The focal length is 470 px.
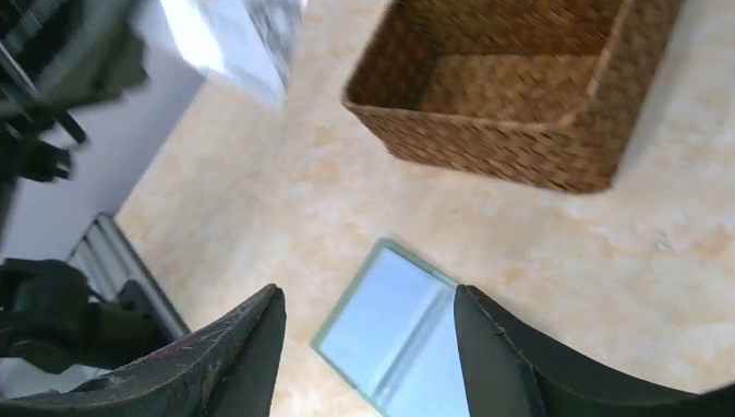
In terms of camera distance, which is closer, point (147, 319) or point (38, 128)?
point (38, 128)

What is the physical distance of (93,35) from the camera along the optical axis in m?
0.197

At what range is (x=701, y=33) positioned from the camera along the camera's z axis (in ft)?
0.983

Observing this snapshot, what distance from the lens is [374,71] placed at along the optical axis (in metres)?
0.381

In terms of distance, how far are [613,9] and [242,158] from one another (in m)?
0.409

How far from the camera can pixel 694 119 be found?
0.916ft

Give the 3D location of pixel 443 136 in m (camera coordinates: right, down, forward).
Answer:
(0.051, -0.048, 0.320)

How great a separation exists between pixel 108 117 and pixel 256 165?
0.999 ft

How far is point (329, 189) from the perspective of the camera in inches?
17.65

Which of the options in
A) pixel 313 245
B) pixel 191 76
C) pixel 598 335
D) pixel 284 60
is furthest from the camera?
pixel 191 76

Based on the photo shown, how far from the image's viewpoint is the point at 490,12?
1.151 feet

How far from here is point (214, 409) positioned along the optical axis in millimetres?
83

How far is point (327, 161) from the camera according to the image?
46.8 cm

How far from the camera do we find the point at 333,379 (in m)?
0.354

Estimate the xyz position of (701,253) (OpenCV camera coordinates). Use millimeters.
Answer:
(182, 25, 247)

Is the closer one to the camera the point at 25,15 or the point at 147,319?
the point at 25,15

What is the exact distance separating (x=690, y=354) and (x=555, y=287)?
0.256 ft

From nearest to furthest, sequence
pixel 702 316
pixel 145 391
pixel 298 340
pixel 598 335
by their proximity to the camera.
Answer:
pixel 145 391, pixel 702 316, pixel 598 335, pixel 298 340

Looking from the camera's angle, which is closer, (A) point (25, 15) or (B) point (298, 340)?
(A) point (25, 15)

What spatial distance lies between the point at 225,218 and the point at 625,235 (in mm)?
404

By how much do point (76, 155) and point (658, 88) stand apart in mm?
719

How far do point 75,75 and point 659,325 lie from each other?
1.017 ft

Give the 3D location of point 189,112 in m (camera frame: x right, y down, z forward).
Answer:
(-0.260, -0.139, 0.703)
